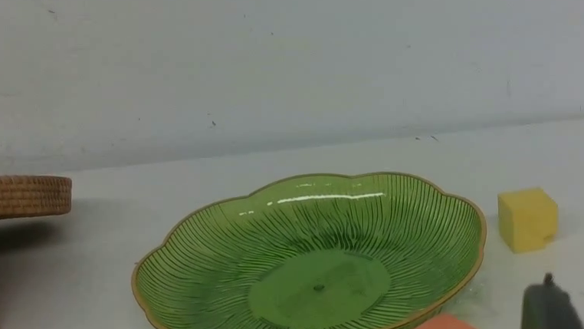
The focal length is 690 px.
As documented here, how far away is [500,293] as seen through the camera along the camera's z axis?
0.47m

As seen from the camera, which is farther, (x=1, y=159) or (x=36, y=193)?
(x=1, y=159)

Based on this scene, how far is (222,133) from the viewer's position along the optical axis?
0.82 metres

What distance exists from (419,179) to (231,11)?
0.32 meters

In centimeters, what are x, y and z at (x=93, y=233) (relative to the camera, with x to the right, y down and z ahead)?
(-18.8, 6.6, 68.2)

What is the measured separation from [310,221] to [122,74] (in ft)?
1.11

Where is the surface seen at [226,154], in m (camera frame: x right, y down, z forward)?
(-0.077, -0.012, 0.831)

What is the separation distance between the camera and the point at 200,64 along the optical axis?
2.591 feet

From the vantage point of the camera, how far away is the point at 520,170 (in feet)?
2.14

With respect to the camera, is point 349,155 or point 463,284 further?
point 349,155

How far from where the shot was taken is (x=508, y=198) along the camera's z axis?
52.0 cm

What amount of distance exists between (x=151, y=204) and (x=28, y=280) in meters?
0.15

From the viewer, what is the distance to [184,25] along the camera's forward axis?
77.2 cm

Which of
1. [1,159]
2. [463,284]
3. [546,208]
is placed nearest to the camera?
[463,284]

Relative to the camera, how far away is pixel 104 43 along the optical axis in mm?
793

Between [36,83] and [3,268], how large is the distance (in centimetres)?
26.3

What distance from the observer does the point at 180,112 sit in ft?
2.69

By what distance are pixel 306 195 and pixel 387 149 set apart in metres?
0.19

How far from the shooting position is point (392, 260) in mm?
531

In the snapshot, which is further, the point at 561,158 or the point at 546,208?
the point at 561,158

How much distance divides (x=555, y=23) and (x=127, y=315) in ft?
1.69

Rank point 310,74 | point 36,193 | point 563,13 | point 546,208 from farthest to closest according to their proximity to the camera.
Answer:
point 310,74 → point 563,13 → point 36,193 → point 546,208

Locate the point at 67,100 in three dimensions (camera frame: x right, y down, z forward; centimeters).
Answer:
(-25.7, -7.3, 83.0)
